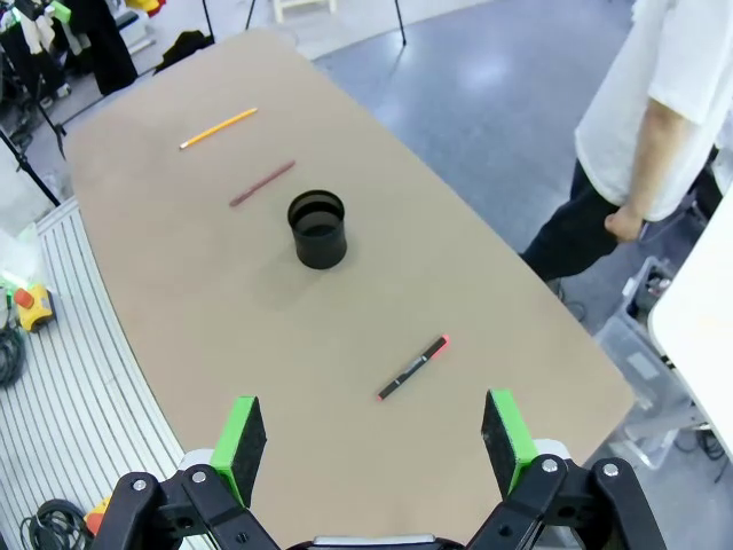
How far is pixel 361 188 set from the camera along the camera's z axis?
716 millimetres

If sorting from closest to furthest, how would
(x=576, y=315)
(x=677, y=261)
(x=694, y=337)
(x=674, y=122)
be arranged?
1. (x=674, y=122)
2. (x=694, y=337)
3. (x=576, y=315)
4. (x=677, y=261)

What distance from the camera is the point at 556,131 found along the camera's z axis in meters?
2.054

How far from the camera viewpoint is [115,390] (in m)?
0.694

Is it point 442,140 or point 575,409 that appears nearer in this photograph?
point 575,409

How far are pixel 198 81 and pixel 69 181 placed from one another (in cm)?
159.6

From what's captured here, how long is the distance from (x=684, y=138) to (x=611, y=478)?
0.780 metres

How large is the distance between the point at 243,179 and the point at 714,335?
0.956 metres

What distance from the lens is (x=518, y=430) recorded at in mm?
111

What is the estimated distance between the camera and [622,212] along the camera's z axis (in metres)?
0.796

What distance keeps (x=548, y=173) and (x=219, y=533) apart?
2169 mm

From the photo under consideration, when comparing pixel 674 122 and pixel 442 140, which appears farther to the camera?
pixel 442 140

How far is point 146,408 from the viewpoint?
0.684 metres

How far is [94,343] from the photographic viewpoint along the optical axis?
73.0 cm

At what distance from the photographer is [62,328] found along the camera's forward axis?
74.2 centimetres

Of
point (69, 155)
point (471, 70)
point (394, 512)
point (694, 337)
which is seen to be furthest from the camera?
point (471, 70)

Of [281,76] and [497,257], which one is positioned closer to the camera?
[497,257]

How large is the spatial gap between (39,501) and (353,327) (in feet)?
2.520

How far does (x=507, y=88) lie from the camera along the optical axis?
2182mm

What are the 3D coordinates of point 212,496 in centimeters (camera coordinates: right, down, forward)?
(-3.7, 5.1, 8.7)

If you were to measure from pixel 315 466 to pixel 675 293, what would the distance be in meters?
0.702

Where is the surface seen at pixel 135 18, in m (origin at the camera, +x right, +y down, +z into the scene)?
(-1.732, -1.996, 2.323)

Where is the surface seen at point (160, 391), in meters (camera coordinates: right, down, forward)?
(-0.314, 0.162, 0.570)
